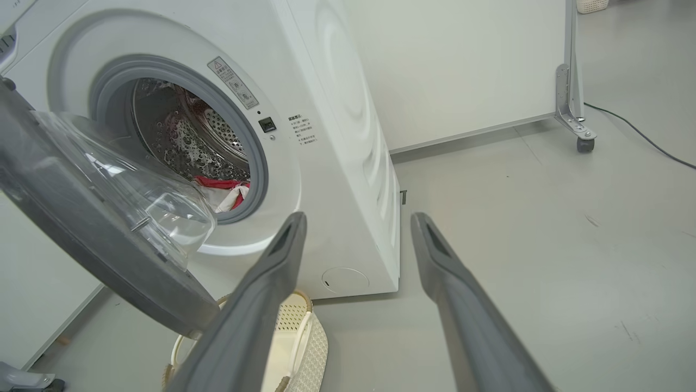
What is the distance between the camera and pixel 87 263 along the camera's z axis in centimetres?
21.8

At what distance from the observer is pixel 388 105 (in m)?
0.927

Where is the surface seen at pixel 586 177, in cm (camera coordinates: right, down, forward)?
(65.4, -10.7, 70.7)

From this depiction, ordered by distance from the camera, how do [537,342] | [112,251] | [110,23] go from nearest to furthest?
[112,251] → [110,23] → [537,342]

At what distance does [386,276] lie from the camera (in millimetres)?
592

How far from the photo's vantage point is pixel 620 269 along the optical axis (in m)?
0.495

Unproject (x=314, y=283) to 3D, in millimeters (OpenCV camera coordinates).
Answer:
(-79, 160, 639)

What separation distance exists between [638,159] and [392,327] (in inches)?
31.62

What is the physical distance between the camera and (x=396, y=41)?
31.96 inches

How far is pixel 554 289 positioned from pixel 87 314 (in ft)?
5.288

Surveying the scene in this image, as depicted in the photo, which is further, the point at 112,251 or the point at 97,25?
the point at 97,25

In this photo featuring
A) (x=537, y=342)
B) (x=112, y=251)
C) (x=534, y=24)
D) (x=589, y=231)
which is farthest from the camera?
(x=534, y=24)

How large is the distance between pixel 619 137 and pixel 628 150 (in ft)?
0.253

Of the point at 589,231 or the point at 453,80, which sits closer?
the point at 589,231

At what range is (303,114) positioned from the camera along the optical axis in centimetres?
39.3

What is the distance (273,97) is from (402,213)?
583 mm

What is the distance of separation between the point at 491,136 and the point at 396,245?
67.5 centimetres

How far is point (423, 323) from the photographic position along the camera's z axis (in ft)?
1.837

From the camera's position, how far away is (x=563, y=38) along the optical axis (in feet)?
2.447

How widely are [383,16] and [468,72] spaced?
313 millimetres

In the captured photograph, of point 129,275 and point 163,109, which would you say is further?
point 163,109

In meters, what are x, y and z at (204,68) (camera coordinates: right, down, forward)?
(-0.211, -0.217, 0.387)

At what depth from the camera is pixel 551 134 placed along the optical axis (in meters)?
0.918
